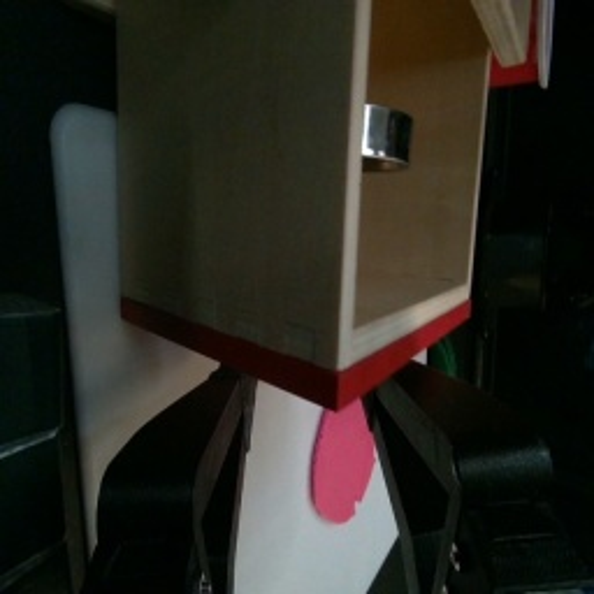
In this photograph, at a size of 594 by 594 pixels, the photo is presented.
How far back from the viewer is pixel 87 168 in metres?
0.099

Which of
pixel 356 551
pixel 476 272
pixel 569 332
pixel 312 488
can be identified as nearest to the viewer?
pixel 312 488

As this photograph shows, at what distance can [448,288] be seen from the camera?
0.122m

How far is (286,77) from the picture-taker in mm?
68

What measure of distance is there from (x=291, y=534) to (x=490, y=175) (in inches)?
17.47

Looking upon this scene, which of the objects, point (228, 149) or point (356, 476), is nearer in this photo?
point (228, 149)

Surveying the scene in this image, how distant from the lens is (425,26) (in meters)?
0.134

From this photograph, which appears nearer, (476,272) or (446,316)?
(446,316)

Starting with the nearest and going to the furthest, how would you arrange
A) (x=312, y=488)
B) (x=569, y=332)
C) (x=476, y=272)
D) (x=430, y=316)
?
1. (x=430, y=316)
2. (x=312, y=488)
3. (x=476, y=272)
4. (x=569, y=332)

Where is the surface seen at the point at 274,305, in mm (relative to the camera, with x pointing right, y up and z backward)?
(-5, 0, -75)

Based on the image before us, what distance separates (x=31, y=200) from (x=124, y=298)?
0.097ft

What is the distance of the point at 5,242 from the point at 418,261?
130 millimetres

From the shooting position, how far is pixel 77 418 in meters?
0.103

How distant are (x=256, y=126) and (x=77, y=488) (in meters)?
0.095

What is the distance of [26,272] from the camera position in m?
0.092

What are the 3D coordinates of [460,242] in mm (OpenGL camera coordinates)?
(59, 16, -133)

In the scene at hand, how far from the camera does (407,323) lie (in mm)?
92

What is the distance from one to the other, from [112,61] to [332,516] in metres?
0.204

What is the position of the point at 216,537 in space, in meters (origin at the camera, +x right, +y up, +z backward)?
(-0.023, -0.050, -0.101)

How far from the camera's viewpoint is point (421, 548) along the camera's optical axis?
0.328ft

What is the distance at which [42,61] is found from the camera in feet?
0.301

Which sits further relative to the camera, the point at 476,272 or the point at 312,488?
the point at 476,272

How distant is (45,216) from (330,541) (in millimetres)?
205
